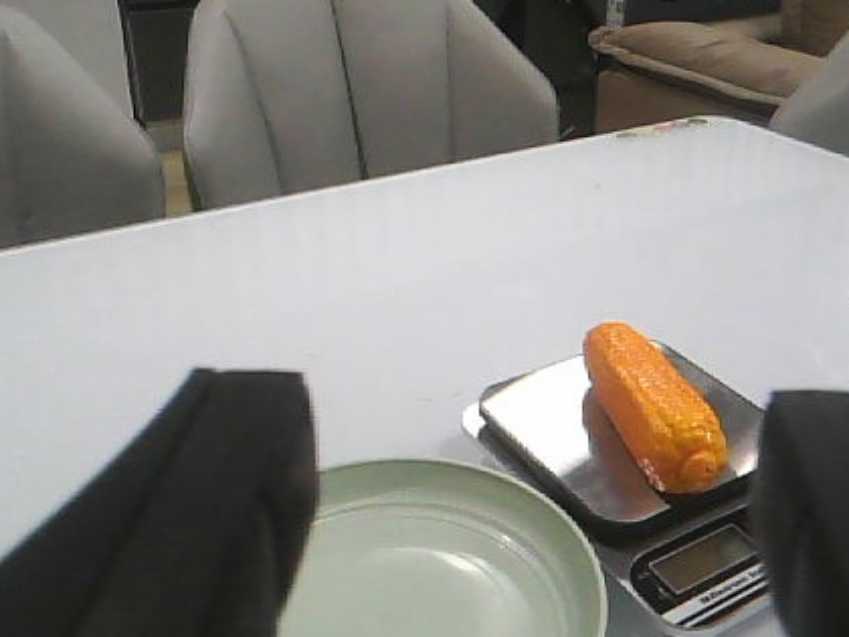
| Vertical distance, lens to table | 35.2 centimeters |
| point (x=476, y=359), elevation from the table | 0.0 centimeters |
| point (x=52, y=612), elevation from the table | 29.7 centimeters |
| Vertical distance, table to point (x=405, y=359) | 0.0 centimeters |
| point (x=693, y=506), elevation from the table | 3.3 centimeters |
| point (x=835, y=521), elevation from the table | 29.3 centimeters |
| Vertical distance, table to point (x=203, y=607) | 29.4 centimeters |
